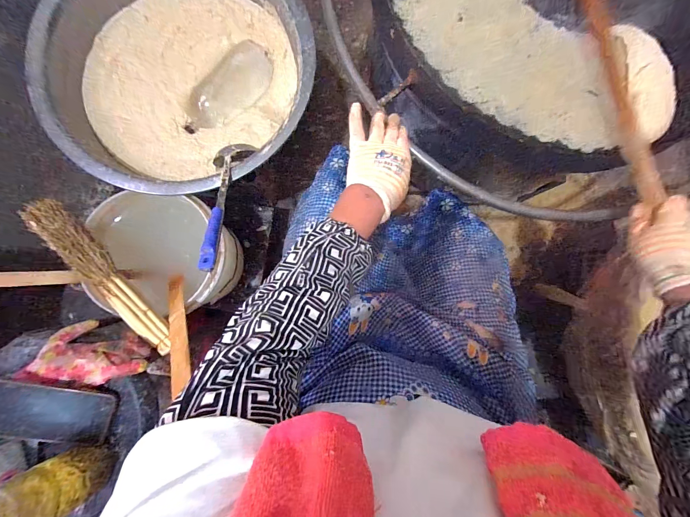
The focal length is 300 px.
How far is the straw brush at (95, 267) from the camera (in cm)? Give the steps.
Opposite edges: (25, 204), (170, 349)
Real size across the line of sight ≈ 35.3 cm
Size in pixels = √((170 − 25)² + (349 − 204)²) = 205 px
Distance = focal length × real size ÷ size in pixels = 300 × 35.3 ÷ 205 = 51.7 cm
